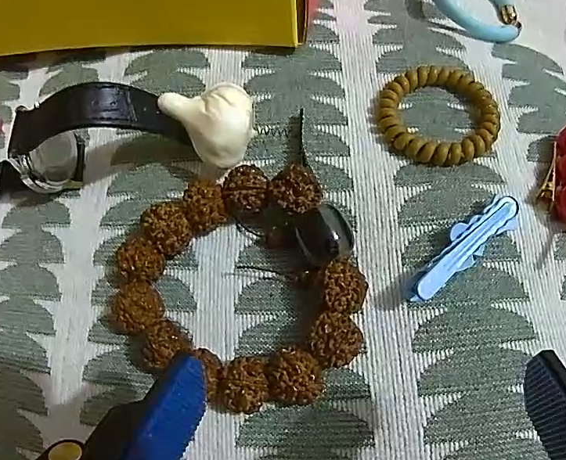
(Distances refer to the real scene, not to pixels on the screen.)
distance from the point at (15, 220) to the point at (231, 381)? 14.5cm
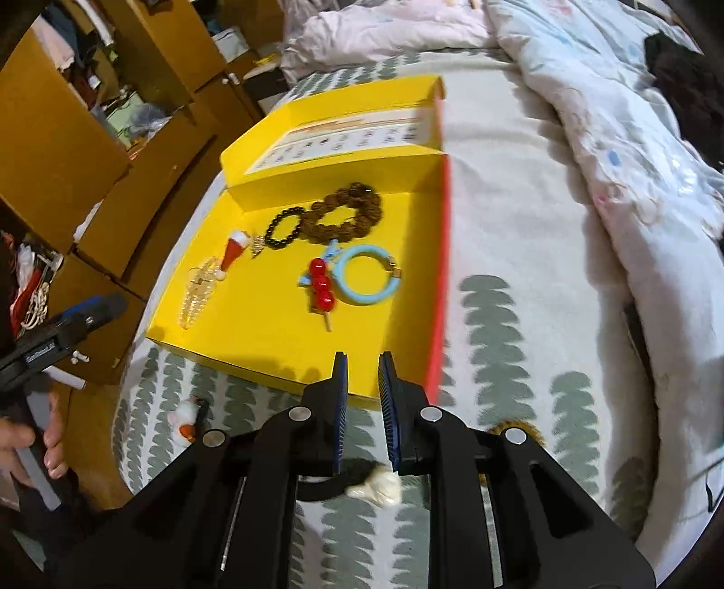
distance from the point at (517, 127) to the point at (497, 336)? 32.4cm
